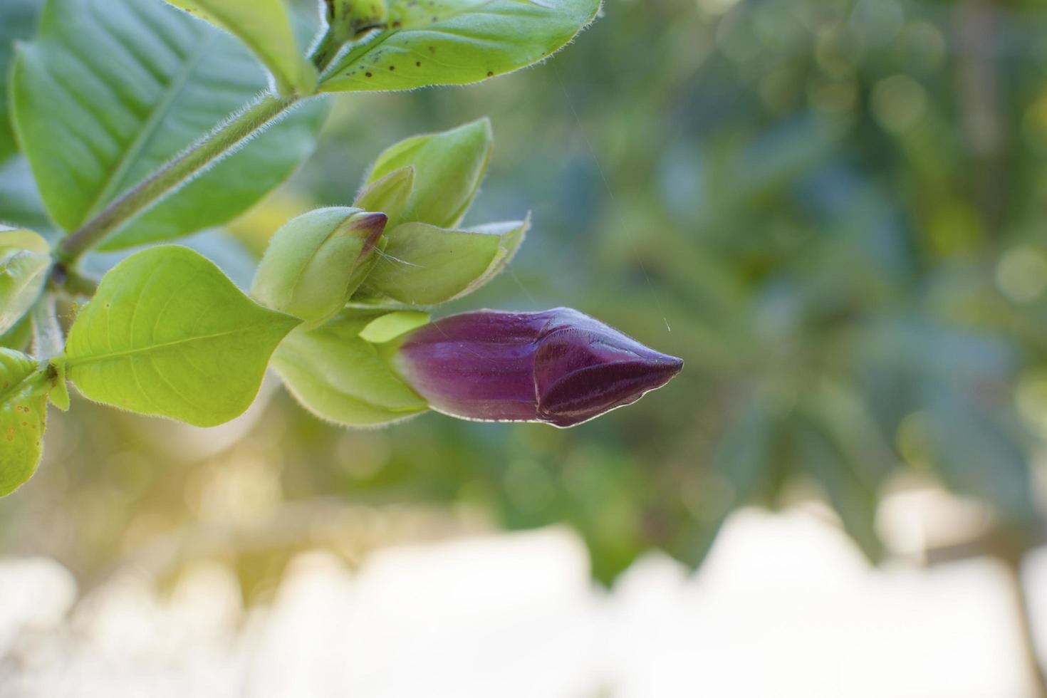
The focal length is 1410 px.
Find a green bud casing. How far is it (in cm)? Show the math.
Pixel: (347, 372)
Edge pixels: (280, 347), (428, 407)
Size in pixels = √((428 - 280)² + (407 - 347)²) = 160 px
True size ≈ 1.9 cm
Depth = focal length × true size / size in pixels = 1410 × 1.9 / 160 = 16.7 cm
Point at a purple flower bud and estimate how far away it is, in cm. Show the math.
Pixel: (529, 366)
Edge pixels: (397, 362), (677, 370)
Size in pixels = √((677 - 397)² + (370 - 362)²) = 280 px
True size ≈ 3.0 cm
Depth = focal length × true size / size in pixels = 1410 × 3.0 / 280 = 15.1 cm
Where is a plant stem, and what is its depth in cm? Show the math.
Pixel: (173, 176)
Edge pixels: (58, 258), (294, 96)
Size in pixels = √((294 - 58)² + (258 - 96)²) = 286 px
True size ≈ 3.0 cm
Depth = focal length × true size / size in pixels = 1410 × 3.0 / 286 = 14.8 cm
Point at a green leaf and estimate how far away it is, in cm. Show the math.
Pixel: (172, 340)
Edge pixels: (69, 332), (274, 347)
Size in pixels = √((274 - 69)² + (347 - 332)²) = 206 px
True size ≈ 2.1 cm
Depth = focal length × true size / size in pixels = 1410 × 2.1 / 206 = 14.4 cm
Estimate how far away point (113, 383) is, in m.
0.147
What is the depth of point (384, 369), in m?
0.163
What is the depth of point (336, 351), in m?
0.162
